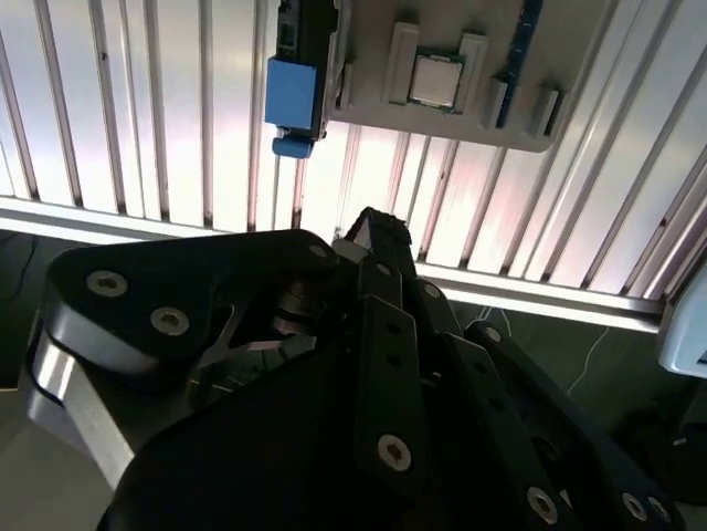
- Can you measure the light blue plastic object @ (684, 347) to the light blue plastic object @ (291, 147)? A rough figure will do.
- Roughly 41 cm in a straight line.
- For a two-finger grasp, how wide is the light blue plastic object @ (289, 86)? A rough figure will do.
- That'd be about 2 cm.
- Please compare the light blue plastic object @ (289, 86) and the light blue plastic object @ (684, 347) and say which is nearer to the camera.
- The light blue plastic object @ (289, 86).
